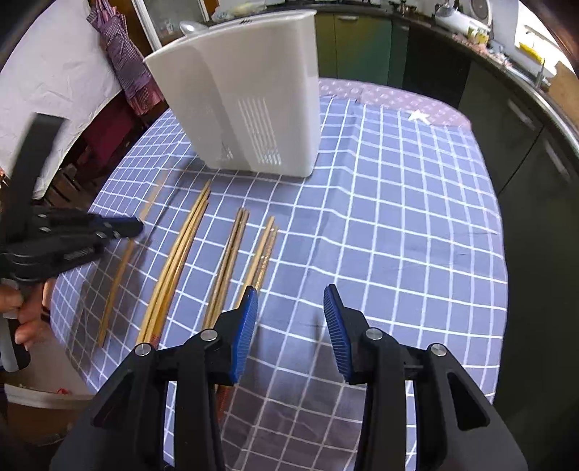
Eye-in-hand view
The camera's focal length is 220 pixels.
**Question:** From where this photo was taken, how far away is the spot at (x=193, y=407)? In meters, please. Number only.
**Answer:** 0.044

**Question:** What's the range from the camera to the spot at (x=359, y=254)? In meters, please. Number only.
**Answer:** 0.180

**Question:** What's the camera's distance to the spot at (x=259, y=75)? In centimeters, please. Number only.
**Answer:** 12.4

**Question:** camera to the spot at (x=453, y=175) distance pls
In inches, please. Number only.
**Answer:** 7.9

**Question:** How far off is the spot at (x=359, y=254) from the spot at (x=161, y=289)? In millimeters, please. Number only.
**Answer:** 184

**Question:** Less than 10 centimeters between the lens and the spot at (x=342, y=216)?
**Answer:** No.

